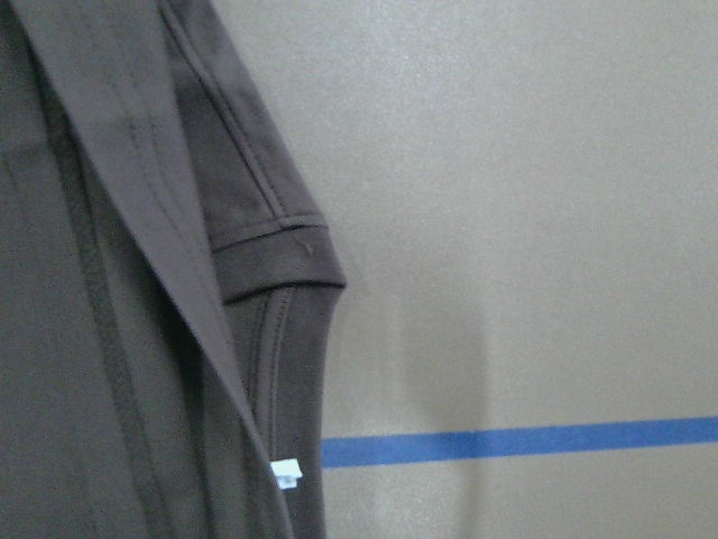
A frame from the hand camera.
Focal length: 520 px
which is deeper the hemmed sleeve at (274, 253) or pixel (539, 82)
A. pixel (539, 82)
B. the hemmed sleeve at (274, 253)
A
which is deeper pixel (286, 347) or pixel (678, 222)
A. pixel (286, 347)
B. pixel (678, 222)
B
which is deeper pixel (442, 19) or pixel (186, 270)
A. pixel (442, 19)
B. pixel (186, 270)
A
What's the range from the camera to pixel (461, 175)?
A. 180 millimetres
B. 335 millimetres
A
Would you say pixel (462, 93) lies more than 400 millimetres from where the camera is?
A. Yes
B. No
B
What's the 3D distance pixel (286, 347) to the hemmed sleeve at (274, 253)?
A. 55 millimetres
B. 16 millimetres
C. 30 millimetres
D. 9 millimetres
C
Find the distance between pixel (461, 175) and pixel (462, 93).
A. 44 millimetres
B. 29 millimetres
B
